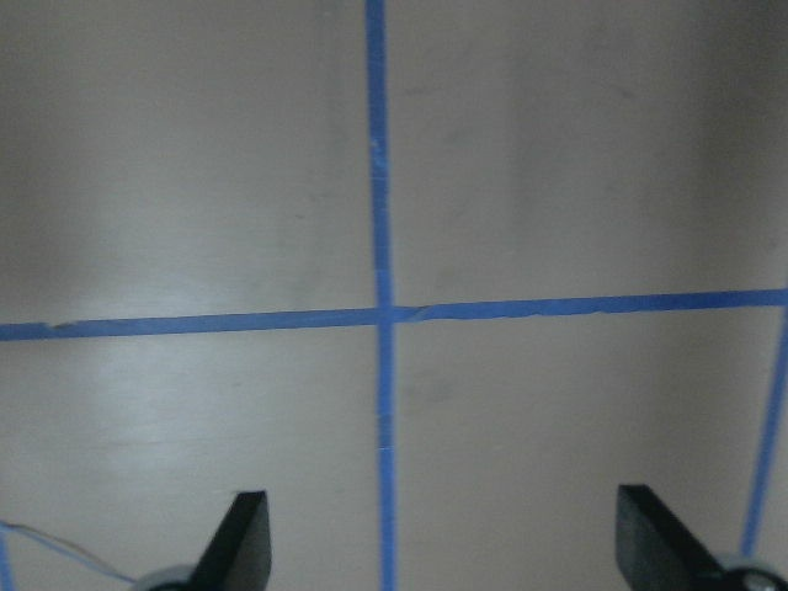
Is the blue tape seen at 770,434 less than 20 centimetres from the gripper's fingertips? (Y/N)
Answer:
N.
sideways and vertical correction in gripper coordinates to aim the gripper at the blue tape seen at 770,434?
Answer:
Right 22.2 centimetres, down 4.9 centimetres.
